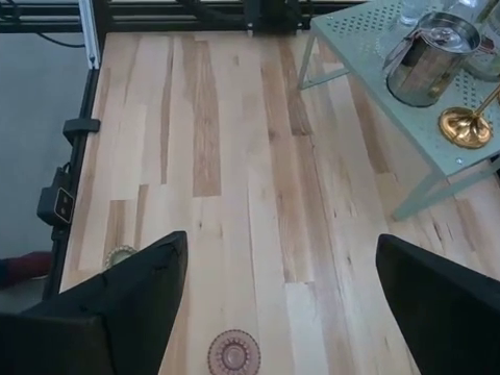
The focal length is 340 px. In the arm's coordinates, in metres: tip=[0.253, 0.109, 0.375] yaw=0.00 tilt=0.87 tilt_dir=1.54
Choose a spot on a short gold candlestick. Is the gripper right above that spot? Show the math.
Short gold candlestick: at (465, 126)
Spot straight below the gripper: (249, 347)
Gap right in the image ≈ 0.270 m
Gap up in the image ≈ 0.244 m
Image right, in the arm's axes = (cos(yaw), sin(yaw)) = (cos(0.00), sin(0.00)) = (1.000, 0.000)
Image up, in the arm's axes = (-sin(yaw), cos(yaw)) = (0.000, 1.000)
Move = gap right * image right + gap up * image up = 0.270 * (1.000, 0.000) + 0.244 * (0.000, 1.000) = (0.270, 0.244) m
New position = tip + move = (0.253, 0.109) + (0.270, 0.244) = (0.523, 0.353) m
Length of the move = sqrt(0.270^2 + 0.244^2) = 0.364 m
Lined up (within 0.02 m)? 0.364 >= 0.02, so no
